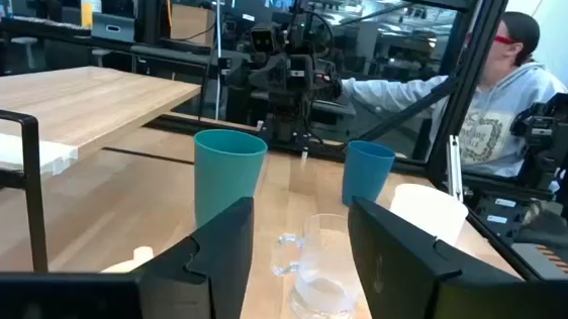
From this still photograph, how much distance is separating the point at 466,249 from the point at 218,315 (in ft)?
1.715

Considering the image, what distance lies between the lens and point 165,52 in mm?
1129

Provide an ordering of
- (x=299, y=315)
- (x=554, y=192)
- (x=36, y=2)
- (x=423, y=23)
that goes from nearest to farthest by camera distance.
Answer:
(x=299, y=315) → (x=554, y=192) → (x=36, y=2) → (x=423, y=23)

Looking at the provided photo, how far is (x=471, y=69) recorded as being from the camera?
69.3 centimetres

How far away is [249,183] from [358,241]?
28.6 centimetres

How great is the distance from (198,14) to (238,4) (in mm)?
339

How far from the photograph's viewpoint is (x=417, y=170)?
0.801 meters

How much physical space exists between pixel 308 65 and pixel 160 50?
30.61 inches

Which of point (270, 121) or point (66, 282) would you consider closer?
point (66, 282)

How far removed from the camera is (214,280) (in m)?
0.060

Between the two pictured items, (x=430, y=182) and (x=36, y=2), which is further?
(x=36, y=2)

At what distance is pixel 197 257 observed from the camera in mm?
65

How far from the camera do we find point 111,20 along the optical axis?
1.818 m

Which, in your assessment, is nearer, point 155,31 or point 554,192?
point 554,192

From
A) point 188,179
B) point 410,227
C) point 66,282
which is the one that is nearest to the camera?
point 66,282

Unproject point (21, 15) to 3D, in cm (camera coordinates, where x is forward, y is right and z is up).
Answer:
(199.5, -167.1, 91.7)

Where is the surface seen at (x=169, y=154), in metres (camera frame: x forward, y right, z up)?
(0.627, -0.223, 0.009)

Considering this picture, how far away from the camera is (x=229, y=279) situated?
2.77 inches

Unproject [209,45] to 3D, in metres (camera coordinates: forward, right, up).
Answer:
(1.239, -0.286, 0.436)

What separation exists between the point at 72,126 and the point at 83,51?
2.420m

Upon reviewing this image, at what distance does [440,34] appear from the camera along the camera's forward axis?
2.912m

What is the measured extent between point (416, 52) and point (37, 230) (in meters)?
3.250

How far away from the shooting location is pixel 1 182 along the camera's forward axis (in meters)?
0.184
